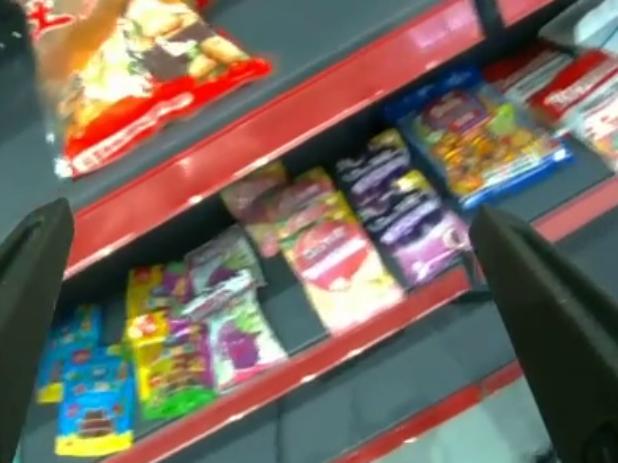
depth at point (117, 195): 37.2 cm
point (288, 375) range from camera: 71.6 cm
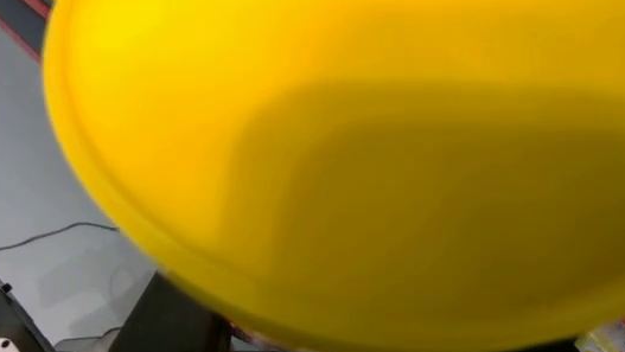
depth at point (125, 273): 121.4 cm
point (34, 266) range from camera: 121.3 cm
